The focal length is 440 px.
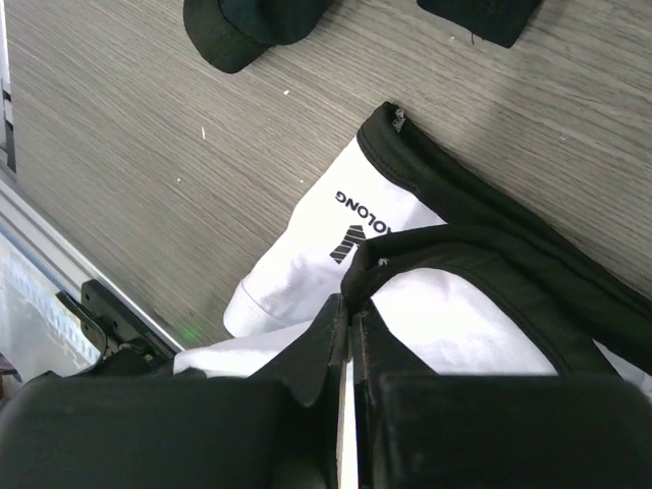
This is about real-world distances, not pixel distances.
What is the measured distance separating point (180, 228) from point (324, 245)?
12.8 centimetres

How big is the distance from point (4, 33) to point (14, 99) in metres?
0.051

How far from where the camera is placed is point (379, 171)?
0.201 meters

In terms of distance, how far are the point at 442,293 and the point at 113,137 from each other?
0.852ft

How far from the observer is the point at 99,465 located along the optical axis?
3.1cm

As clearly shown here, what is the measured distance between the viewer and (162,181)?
308 millimetres

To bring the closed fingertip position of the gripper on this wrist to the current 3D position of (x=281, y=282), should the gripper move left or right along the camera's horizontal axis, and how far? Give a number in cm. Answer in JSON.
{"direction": "left", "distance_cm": 3.3}

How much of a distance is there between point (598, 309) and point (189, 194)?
242 mm

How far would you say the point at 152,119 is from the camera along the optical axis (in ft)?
0.960

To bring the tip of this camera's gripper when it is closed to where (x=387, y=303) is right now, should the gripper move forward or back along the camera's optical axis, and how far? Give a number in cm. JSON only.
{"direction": "forward", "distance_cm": 6.0}

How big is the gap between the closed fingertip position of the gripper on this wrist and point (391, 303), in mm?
64

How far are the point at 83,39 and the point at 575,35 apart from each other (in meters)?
0.305

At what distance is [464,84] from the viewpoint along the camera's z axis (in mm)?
174

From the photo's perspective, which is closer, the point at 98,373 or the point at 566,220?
the point at 566,220

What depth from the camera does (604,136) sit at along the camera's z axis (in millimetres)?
151

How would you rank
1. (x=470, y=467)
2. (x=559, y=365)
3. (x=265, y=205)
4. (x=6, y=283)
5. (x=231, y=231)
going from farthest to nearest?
(x=6, y=283)
(x=231, y=231)
(x=265, y=205)
(x=559, y=365)
(x=470, y=467)

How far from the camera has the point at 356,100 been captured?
204 millimetres

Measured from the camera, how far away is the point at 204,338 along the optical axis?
340 mm

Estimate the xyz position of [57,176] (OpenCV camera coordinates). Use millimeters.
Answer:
(-227, -57, 390)

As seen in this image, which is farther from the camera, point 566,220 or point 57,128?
point 57,128

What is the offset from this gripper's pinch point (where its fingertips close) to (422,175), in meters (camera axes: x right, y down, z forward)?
(0.033, -0.049, 0.037)

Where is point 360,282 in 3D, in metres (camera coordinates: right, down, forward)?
(0.012, 0.014, 0.156)

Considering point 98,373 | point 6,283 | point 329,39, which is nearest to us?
point 329,39

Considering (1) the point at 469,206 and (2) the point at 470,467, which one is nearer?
(2) the point at 470,467

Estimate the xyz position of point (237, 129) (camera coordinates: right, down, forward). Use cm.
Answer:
(-4.9, -6.5, 25.3)

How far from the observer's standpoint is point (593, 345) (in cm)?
16.0

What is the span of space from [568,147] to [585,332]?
0.235 feet
